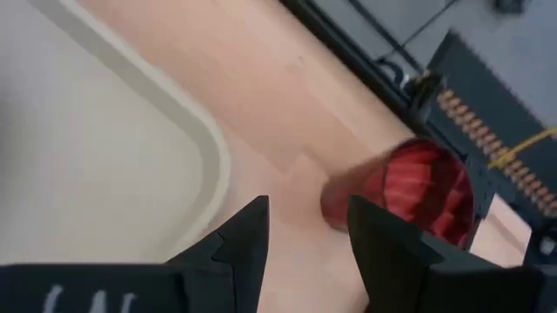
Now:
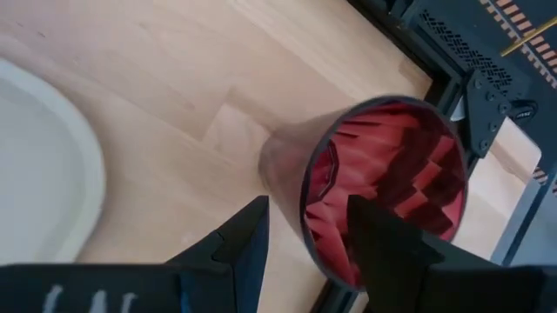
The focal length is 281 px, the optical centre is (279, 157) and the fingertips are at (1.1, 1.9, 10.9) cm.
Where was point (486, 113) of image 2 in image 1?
[482, 186]
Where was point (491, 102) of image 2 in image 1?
[483, 178]
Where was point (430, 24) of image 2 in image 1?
[437, 121]
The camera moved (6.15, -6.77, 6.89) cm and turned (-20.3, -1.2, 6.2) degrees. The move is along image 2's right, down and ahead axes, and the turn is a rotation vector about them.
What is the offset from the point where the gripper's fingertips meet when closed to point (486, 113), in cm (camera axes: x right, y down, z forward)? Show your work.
Match in image 1: (482, 186)
Lens distortion: small
With the camera's turn undone = (482, 186) rotated by (20.3, 1.2, -6.2) degrees = (496, 60)
Disparity in y = 60 − 113 = -53 px
Pixels from centre = 60 − 157 = -97 px
Depth = (focal length × move down − pixels from centre × move ahead) ÷ disparity = (281 × (-6.77) − (-97) × 6.89) ÷ (-53) = (-1902.37 − (-668.33)) ÷ (-53) = -1234.04 ÷ (-53) = 23.3 cm
Right of the camera ≈ 17.4 cm
Down from the camera ≈ -3.7 cm
From the fingertips = (right, down, depth) − fingertips = (17.4, -3.7, 23.3) − (1.1, 1.9, 10.9) = (16.3, -5.6, 12.4) cm
Between the fingers? no
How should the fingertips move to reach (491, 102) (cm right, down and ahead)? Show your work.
Match in image 1: (483, 178)
Lens distortion: small
With the camera's turn undone = (483, 178) rotated by (20.3, 1.2, -6.2) degrees = (499, 51)
Disparity in y = 51 − 102 = -51 px
Pixels from centre = 51 − 157 = -106 px
Depth = (focal length × move down − pixels from centre × move ahead) ÷ disparity = (281 × (-6.77) − (-106) × 6.89) ÷ (-51) = (-1902.37 − (-730.34)) ÷ (-51) = -1172.03 ÷ (-51) = 23.0 cm
Right of the camera ≈ 17.6 cm
Down from the camera ≈ -4.6 cm
From the fingertips = (right, down, depth) − fingertips = (17.6, -4.6, 23.0) − (1.1, 1.9, 10.9) = (16.5, -6.5, 12.1) cm
Between the fingers? no
